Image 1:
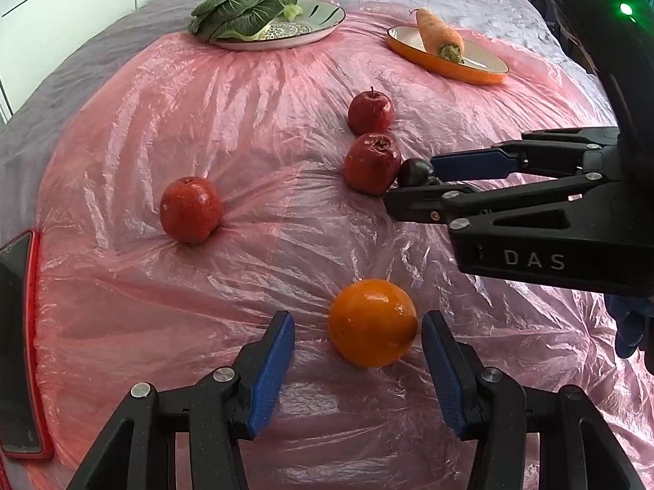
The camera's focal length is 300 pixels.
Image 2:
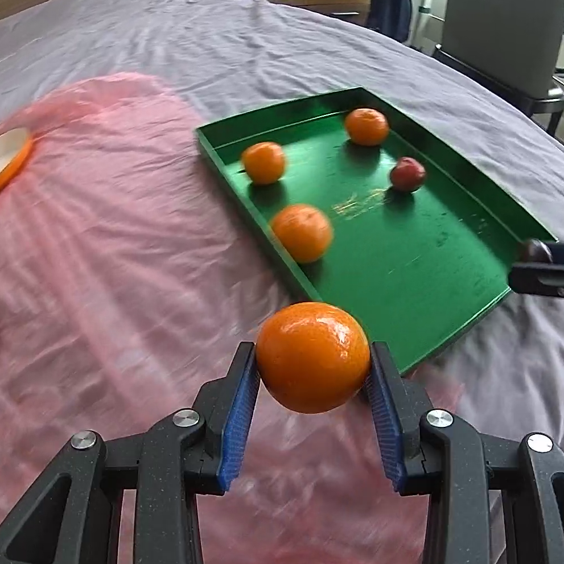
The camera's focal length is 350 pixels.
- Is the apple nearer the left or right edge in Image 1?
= left
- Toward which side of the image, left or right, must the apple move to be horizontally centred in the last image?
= left
